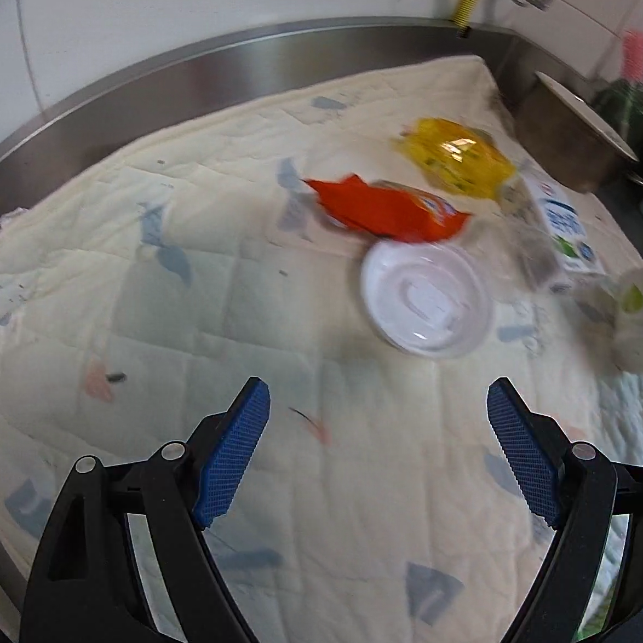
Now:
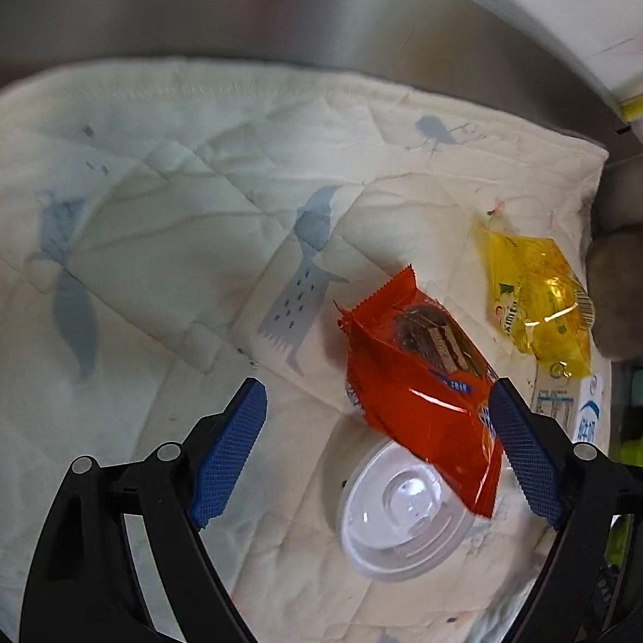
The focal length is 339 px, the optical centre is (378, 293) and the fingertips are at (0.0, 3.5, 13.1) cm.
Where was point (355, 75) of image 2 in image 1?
[264, 97]
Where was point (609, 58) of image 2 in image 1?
[407, 0]
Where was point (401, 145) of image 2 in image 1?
[315, 122]
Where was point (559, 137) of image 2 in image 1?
[419, 66]
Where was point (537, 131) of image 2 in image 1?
[396, 71]
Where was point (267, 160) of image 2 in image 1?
[248, 158]
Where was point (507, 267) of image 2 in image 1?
[426, 152]
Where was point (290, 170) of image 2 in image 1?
[262, 158]
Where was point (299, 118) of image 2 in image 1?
[252, 129]
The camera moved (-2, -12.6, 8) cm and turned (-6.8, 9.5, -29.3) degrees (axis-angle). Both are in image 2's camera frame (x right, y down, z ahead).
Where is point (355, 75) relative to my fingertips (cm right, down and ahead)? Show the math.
In image 1: (264, 97)
Lens distortion: too large to triangulate
Depth by eye ~ 11.1 cm
Right of the camera ~ -0.9 cm
Down from the camera ~ -8.4 cm
From the fingertips = (right, down, depth) - fingertips = (-0.9, -8.4, 11.1) - (0.0, 3.5, 13.1) = (-0.9, -11.9, -2.0) cm
Would the fingertips close on that exact spot? no
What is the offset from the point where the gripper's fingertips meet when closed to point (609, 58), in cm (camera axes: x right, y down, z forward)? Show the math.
In image 1: (407, 0)
Lens distortion: too large to triangulate
Depth by eye ~ 15.1 cm
Right of the camera ~ 16.2 cm
Down from the camera ~ -16.5 cm
From the fingertips = (right, down, depth) - fingertips = (16.2, -16.5, 15.1) - (0.0, 3.5, 13.1) = (16.2, -20.0, 2.0) cm
Would the fingertips close on that exact spot? no
